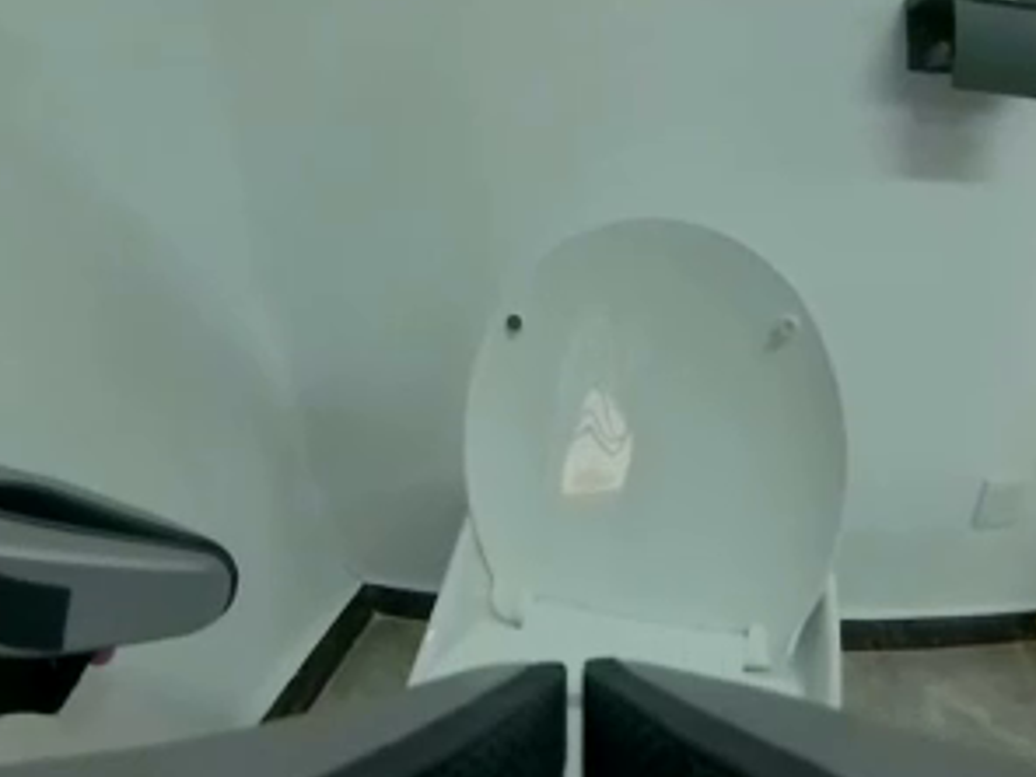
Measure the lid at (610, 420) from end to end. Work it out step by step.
True span ≈ 35.0 cm
Endpoints: (472, 399), (845, 458)
Apparent span = sqrt((845 - 472)^2 + (458 - 399)^2) = 378 px
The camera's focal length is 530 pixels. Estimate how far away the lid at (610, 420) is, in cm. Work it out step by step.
Depth = focal length * true span / apparent span = 530 * 35.0 / 378 = 49.1 cm
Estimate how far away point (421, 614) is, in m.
1.089
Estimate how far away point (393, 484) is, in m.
0.962
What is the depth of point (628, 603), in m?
0.514
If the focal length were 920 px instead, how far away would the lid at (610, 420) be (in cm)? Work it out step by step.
Depth = focal length * true span / apparent span = 920 * 35.0 / 378 = 85.2 cm
